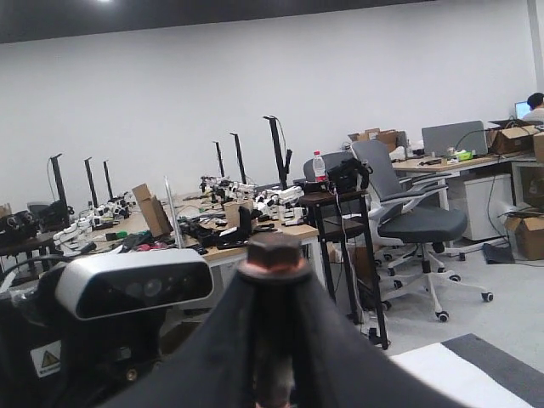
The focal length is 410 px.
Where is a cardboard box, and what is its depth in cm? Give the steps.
Location: (528, 229)
Edges: (524, 218), (527, 258)
Size in pixels = √((527 - 524)² + (258 - 218)²) = 40 px
Actual size ≈ 27.1 cm
Distance from the camera = focal length · actual size / size in pixels = 410 · 27.1 / 40 = 277.8 cm
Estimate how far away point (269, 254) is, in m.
0.106
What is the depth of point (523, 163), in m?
3.081
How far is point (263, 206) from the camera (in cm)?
204.4
